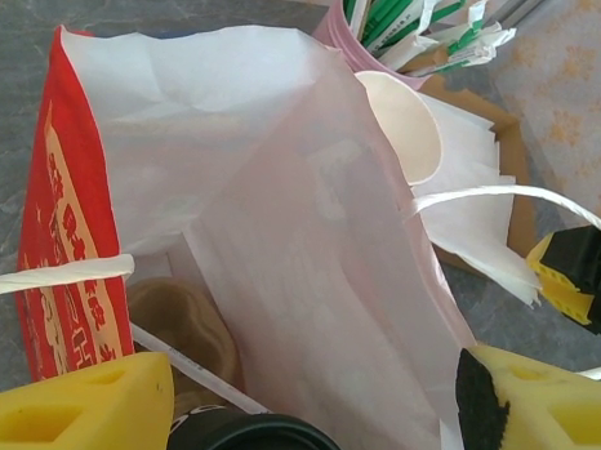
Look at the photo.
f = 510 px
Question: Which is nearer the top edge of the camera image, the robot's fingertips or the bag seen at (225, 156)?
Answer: The bag seen at (225, 156) is nearer the top of the camera image than the robot's fingertips.

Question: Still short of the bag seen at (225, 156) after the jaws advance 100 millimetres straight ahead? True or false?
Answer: true

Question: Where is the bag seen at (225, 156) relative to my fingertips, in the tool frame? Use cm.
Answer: Move the gripper 4.6 centimetres left, 2.9 centimetres down and 17.6 centimetres forward.

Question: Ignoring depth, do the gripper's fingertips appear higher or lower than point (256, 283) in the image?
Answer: The gripper's fingertips are lower in the image.

